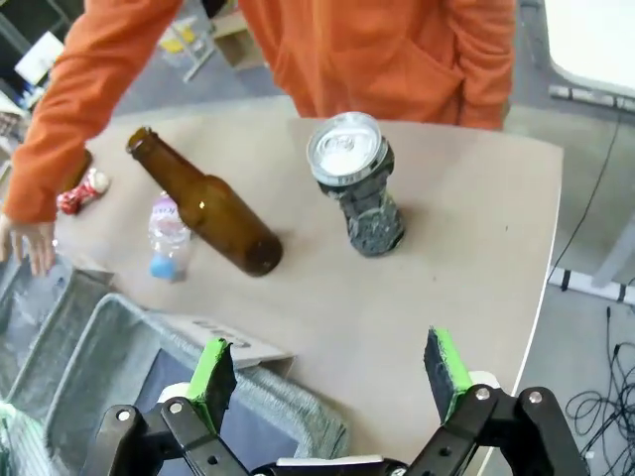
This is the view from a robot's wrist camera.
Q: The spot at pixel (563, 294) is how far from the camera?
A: 40.0 inches
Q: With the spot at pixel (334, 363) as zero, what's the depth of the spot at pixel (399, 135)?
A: 3.8 inches
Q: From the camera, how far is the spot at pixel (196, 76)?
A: 110.4 inches
